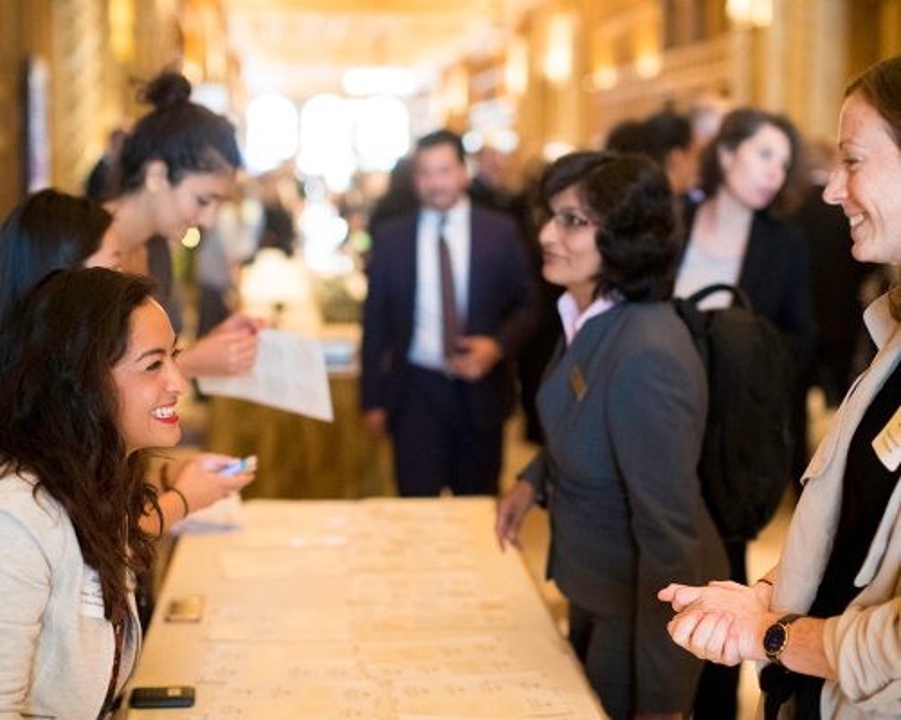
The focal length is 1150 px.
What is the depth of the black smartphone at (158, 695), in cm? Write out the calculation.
Edge pixels: (130, 698), (195, 696)
Real span parallel to the image plane: about 11.1 cm
Apparent span = sqrt((195 - 130)^2 + (698 - 696)^2) = 65 px
Distance from the camera = focal length * real span / apparent span = 1150 * 11.1 / 65 = 196.4 cm
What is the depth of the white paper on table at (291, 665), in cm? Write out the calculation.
Edge pixels: (201, 662), (358, 662)
Real span parallel to the image plane: about 29.5 cm
Apparent span = 358 - 201 = 157 px
Distance from the camera = focal length * real span / apparent span = 1150 * 29.5 / 157 = 216.1 cm
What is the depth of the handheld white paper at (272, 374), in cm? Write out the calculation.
Edge pixels: (197, 381), (333, 411)
Real span parallel to the image plane: about 36.2 cm
Apparent span = sqrt((333 - 197)^2 + (411 - 381)^2) = 139 px
Distance from the camera = focal length * real span / apparent span = 1150 * 36.2 / 139 = 299.5 cm
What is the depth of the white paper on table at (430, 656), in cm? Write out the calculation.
Edge pixels: (359, 662), (515, 652)
Real span parallel to the image plane: about 29.9 cm
Apparent span = sqrt((515 - 359)^2 + (662 - 652)^2) = 156 px
Distance from the camera = focal length * real span / apparent span = 1150 * 29.9 / 156 = 220.4 cm
